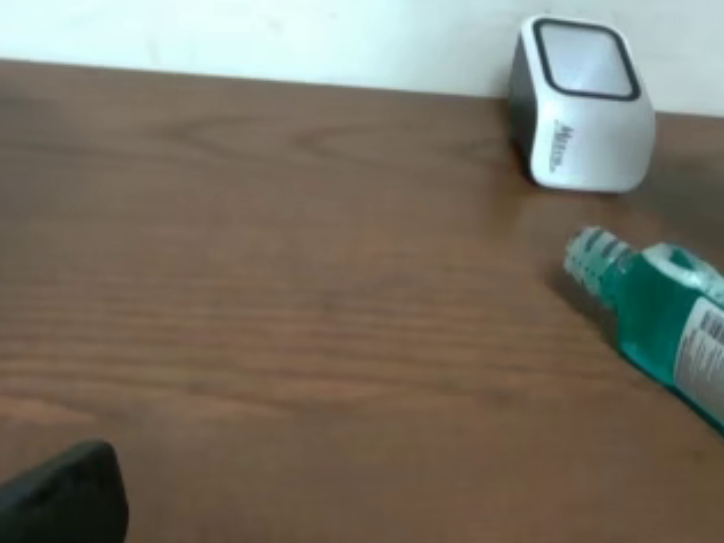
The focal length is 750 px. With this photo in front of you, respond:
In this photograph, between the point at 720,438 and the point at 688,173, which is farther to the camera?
the point at 688,173

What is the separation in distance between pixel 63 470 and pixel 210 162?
0.416m

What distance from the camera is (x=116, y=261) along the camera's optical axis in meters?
0.404

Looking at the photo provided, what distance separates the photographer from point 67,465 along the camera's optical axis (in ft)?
0.306

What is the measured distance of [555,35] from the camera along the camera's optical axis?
52.2 centimetres

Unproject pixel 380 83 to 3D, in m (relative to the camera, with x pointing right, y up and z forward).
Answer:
(0.016, 0.155, 0.616)

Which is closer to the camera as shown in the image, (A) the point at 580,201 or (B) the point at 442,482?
(B) the point at 442,482

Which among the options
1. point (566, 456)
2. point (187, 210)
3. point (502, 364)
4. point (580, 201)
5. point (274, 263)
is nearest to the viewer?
point (566, 456)

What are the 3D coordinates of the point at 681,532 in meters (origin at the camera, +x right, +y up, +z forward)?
(0.130, -0.107, 0.294)

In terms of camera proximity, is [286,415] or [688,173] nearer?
[286,415]

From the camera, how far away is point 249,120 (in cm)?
54.8

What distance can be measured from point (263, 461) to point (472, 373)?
0.107 m

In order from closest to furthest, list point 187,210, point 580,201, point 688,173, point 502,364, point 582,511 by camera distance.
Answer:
point 582,511 < point 502,364 < point 187,210 < point 580,201 < point 688,173

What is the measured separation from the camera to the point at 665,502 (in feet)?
1.001

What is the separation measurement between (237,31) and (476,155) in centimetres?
20.8

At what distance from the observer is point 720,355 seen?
0.318 m

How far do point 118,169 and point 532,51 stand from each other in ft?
0.926

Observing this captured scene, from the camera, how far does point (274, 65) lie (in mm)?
601

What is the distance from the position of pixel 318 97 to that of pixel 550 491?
38.0cm

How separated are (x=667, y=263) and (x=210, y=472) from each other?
0.219 meters

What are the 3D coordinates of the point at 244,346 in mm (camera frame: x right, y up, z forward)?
(-53, -34, 361)

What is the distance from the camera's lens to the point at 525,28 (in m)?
0.523

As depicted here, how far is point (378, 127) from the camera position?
0.561 meters
